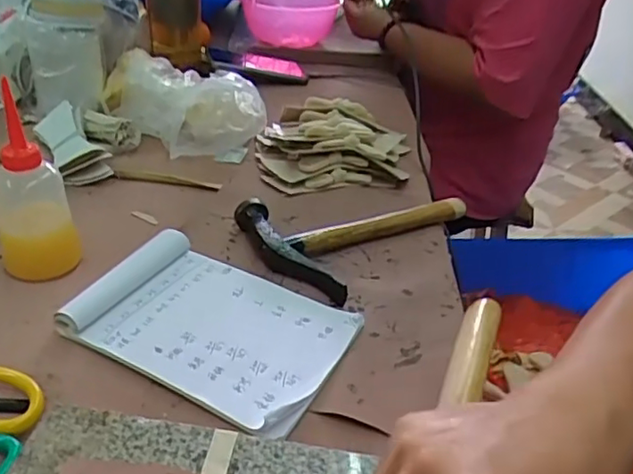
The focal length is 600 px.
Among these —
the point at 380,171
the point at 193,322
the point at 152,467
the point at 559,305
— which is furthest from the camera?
the point at 559,305

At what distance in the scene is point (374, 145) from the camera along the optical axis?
70.7 centimetres

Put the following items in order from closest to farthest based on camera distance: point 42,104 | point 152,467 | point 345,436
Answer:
point 152,467 < point 345,436 < point 42,104

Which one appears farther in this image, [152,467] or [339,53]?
[339,53]

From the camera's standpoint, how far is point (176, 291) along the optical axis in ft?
1.666

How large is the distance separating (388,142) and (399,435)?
1.760ft

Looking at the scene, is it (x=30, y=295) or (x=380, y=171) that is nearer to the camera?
(x=30, y=295)

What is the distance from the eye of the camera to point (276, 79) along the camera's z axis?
3.276ft

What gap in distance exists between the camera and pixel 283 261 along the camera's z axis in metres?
0.540

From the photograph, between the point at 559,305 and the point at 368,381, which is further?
the point at 559,305

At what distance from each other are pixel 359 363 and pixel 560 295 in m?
0.719

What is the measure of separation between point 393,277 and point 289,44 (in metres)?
0.727

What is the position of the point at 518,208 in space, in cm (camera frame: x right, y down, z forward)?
(40.8, -5.7, 123.0)

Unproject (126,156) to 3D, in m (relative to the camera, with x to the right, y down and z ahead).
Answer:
(-0.231, -0.098, 0.720)

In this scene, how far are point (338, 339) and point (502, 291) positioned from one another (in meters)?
0.654

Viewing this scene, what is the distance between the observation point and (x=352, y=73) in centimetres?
108.5

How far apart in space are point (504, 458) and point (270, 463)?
7.03 inches

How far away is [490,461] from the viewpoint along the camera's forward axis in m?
0.213

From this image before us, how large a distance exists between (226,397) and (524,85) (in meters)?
0.743

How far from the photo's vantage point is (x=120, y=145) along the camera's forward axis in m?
0.720

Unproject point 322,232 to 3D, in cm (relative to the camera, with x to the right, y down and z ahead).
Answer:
(0.5, -0.5, 57.4)

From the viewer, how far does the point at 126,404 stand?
416 mm

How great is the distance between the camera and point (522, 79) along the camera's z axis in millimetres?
932
